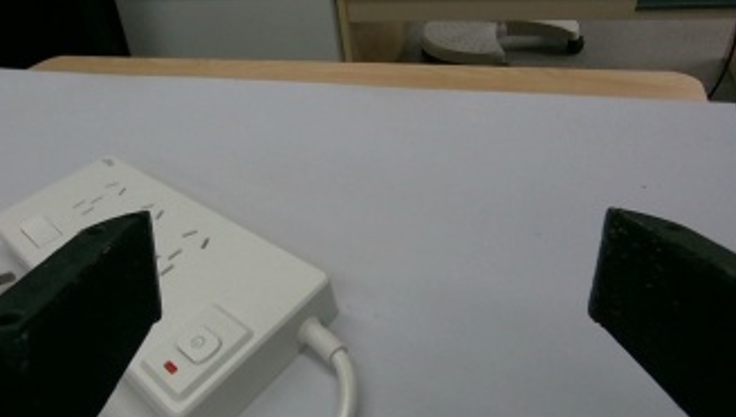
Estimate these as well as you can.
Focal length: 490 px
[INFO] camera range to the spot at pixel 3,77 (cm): 57
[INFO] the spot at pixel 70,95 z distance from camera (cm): 50
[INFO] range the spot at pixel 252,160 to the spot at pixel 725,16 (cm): 135
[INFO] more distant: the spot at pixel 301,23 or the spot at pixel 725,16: spot at pixel 301,23
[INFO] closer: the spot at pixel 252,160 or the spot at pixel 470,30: spot at pixel 252,160
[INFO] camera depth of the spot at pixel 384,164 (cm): 33
